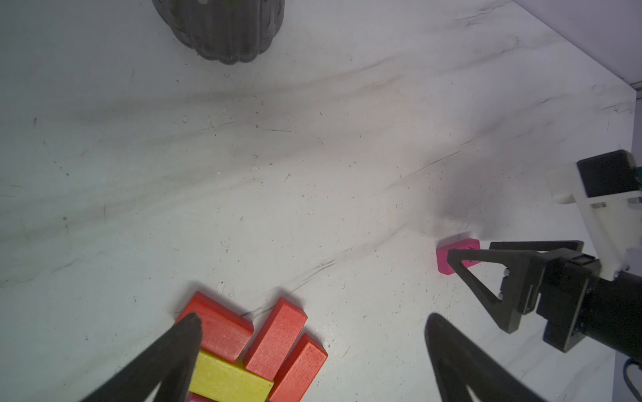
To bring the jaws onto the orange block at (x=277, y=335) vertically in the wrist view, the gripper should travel 109mm down.
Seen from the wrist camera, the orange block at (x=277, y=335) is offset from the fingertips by 35mm left.
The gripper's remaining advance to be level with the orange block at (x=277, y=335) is 68mm.
